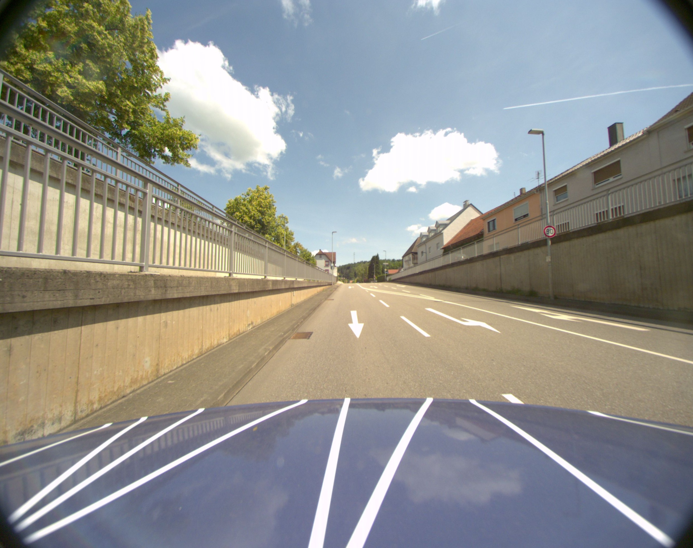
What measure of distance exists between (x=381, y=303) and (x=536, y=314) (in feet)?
23.0

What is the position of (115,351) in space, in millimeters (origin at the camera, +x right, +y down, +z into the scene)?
(-2654, 857, 2776)

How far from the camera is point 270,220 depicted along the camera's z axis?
21434 millimetres

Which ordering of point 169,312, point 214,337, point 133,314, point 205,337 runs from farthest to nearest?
point 214,337, point 205,337, point 169,312, point 133,314

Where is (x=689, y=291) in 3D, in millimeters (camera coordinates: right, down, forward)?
(9951, 441, 7097)

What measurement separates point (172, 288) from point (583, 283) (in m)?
14.2

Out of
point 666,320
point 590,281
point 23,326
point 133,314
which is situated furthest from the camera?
point 590,281

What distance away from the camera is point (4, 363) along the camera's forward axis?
188 cm

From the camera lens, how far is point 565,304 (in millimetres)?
10297

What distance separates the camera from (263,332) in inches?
274

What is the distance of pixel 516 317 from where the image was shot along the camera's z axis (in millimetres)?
8547

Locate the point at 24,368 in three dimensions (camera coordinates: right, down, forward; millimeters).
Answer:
(-2670, 753, 2007)

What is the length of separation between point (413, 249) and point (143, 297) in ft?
194

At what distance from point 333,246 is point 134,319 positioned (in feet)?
112

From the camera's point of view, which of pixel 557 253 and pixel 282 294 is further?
pixel 557 253

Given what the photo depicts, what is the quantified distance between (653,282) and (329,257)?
73148mm

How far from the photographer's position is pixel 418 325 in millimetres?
7896

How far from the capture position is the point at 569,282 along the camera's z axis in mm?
10944

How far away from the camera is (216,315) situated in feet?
16.1

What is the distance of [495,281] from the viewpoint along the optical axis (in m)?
16.5

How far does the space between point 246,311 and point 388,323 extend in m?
4.54

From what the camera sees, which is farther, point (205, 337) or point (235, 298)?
point (235, 298)
